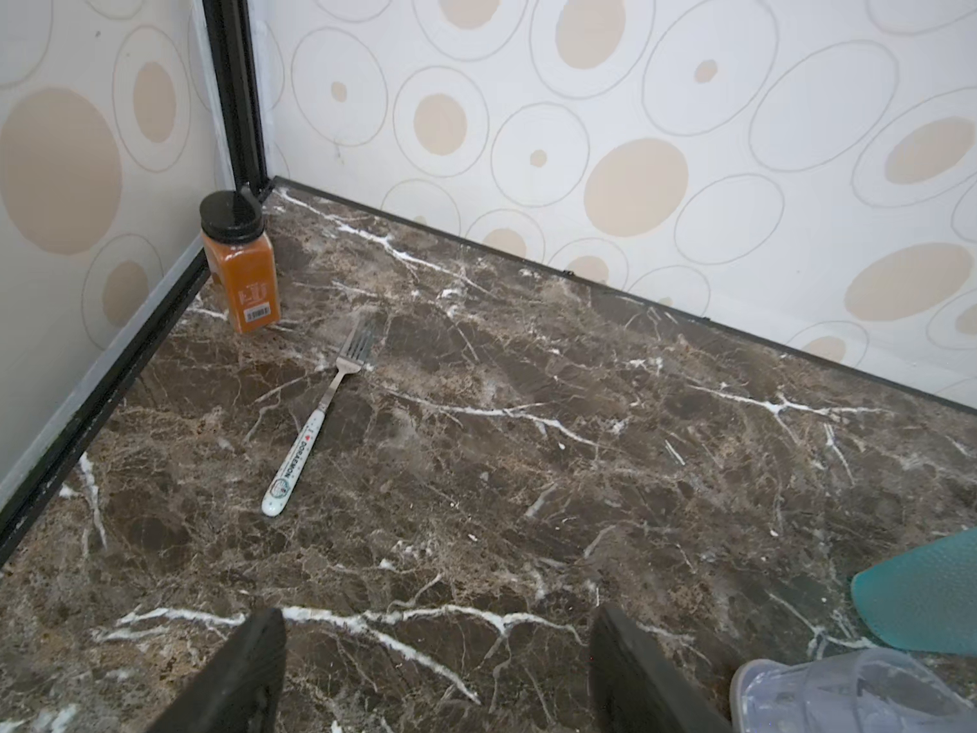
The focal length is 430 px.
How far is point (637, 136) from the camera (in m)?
0.441
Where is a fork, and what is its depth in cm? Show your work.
Location: (356, 347)
Edge pixels: (270, 516), (370, 325)
Span in the image = √((370 - 270)² + (516 - 325)²) = 216 px
Real span ≈ 18.8 cm
Distance from the camera = focal length × real span / span in the image = 430 × 18.8 / 216 = 37.4 cm
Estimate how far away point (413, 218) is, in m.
0.554
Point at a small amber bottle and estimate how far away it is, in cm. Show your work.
Location: (241, 264)
Edge pixels: (210, 267), (272, 251)
Span in the image = √((272 - 210)² + (267 - 251)²) = 64 px
Real span ≈ 4.7 cm
Distance from the camera = focal length × real span / span in the image = 430 × 4.7 / 64 = 31.6 cm
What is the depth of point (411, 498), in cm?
34.2
